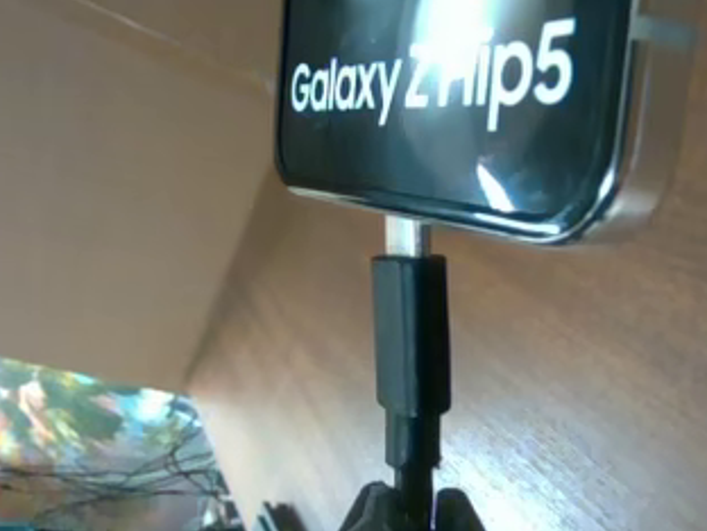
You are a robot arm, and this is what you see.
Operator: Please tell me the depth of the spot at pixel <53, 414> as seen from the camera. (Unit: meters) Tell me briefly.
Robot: Depth: 2.300 metres.
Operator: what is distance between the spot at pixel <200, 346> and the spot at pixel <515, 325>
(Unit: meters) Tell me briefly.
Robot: Somewhere around 0.571 metres.
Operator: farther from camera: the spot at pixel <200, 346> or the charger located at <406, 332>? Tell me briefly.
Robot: The spot at pixel <200, 346>, I'd say.
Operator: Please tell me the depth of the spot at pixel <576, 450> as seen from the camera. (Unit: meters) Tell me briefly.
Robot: 0.388 metres.
